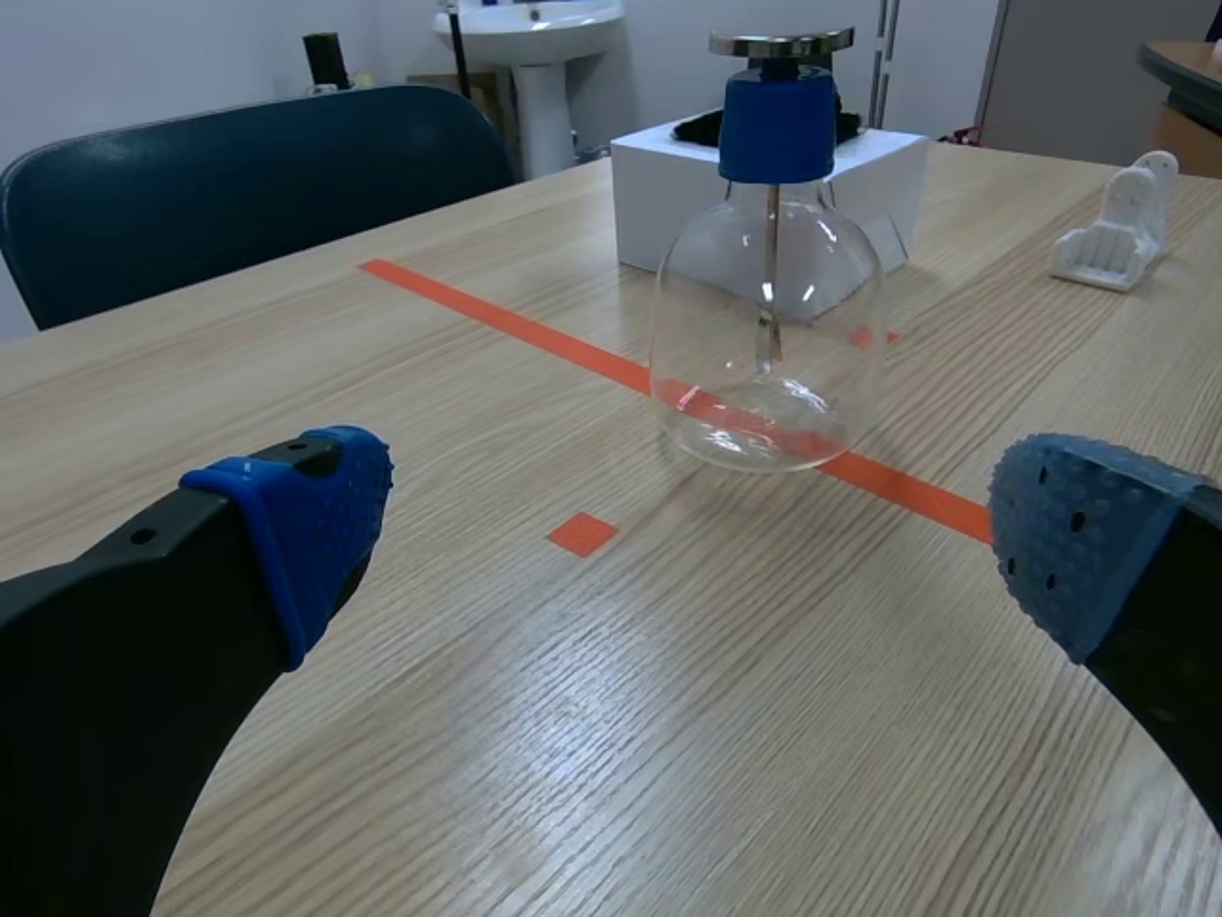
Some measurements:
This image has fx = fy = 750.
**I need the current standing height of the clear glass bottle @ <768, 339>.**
10.8 centimetres

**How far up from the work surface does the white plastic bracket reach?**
6.0 centimetres

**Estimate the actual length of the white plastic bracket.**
8.5 centimetres

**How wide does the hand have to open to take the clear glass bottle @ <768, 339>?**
8.3 centimetres

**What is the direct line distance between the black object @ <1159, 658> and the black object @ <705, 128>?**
44.6 centimetres

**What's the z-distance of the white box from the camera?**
45.4 centimetres

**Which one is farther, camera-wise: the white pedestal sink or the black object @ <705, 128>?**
The white pedestal sink

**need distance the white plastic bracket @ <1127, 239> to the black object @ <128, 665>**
51.8 centimetres

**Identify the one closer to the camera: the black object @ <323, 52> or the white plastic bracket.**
The white plastic bracket

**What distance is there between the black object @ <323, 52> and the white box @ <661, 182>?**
111.2 centimetres

